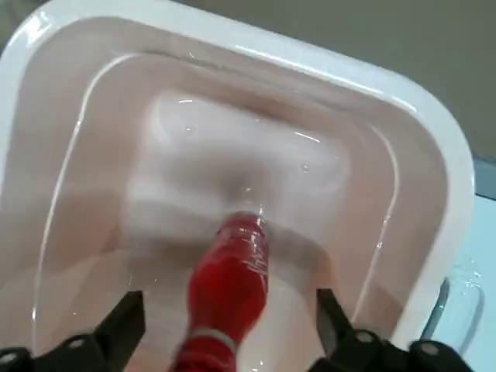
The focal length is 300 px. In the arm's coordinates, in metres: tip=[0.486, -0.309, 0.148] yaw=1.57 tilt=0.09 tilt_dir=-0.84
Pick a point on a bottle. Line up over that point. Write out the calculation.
Bottle: at (232, 279)
Spot straight below the gripper: (236, 275)
Offset right in the image ≈ -0.002 m
Offset up in the image ≈ -0.002 m
Image right, in the arm's axes = (cos(yaw), sin(yaw)) = (cos(1.57), sin(1.57)) = (0.001, 1.000)
Image up, in the arm's axes = (-sin(yaw), cos(yaw)) = (-1.000, 0.001)
Move = offset right * image right + offset up * image up = -0.002 * (0.001, 1.000) + (-0.002) * (-1.000, 0.001) = (0.002, -0.002) m
Target = tip + move = (0.486, -0.309) + (0.002, -0.002) = (0.488, -0.311) m
Length of the move = sqrt(0.002^2 + (-0.002)^2) = 0.003 m
Lined up already (within 0.02 m)? 0.003 < 0.02, so yes
